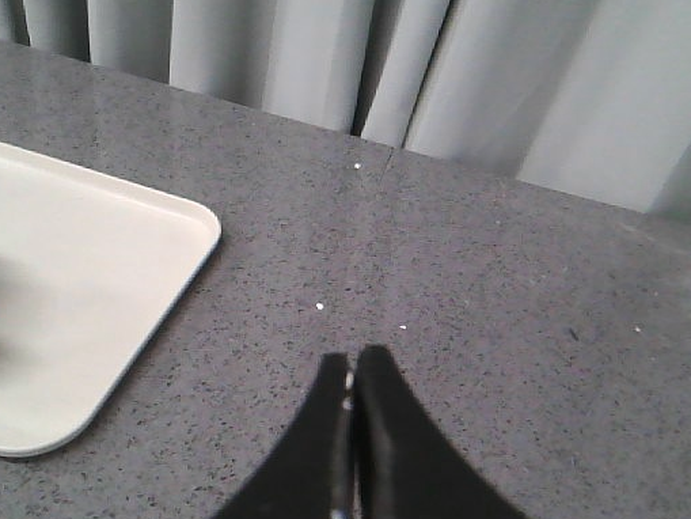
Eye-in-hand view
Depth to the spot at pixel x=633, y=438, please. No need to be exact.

419 mm

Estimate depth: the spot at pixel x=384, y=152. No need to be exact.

623 mm

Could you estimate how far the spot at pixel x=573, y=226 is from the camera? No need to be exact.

584 mm

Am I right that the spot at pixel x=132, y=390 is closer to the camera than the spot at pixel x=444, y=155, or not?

yep

